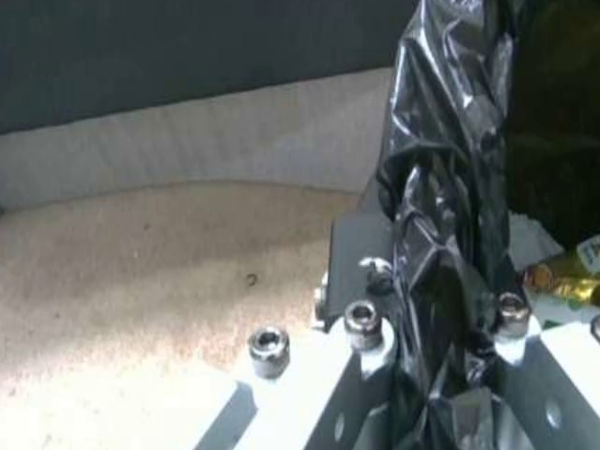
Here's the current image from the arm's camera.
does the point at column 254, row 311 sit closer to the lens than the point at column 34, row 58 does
no

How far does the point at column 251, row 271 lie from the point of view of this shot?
635 millimetres

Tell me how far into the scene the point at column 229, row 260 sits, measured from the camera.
655 millimetres

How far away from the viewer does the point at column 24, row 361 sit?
633 millimetres

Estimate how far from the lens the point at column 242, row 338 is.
576 millimetres

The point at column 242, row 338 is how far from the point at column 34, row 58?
317 millimetres

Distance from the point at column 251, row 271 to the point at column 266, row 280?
27 millimetres

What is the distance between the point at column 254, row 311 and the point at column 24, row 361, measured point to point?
306 millimetres

